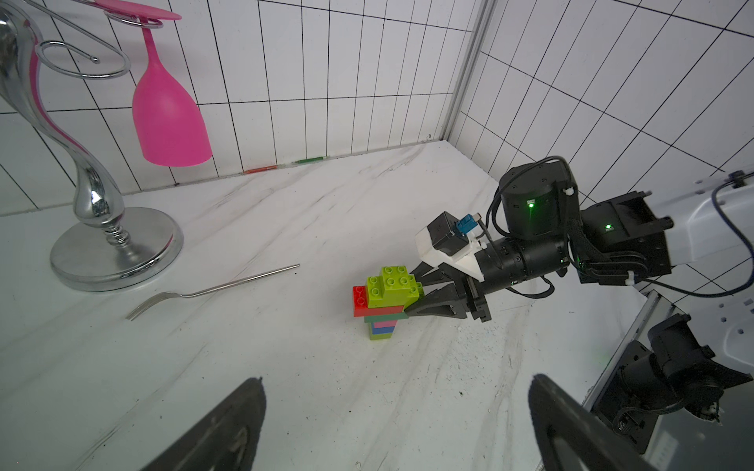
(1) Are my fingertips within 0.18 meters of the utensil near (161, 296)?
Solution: No.
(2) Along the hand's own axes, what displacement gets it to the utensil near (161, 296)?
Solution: Left 0.320 meters, then down 0.148 meters, then forward 0.231 meters.
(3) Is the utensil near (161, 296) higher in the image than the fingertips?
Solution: Yes.
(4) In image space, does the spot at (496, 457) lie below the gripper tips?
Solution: Yes.
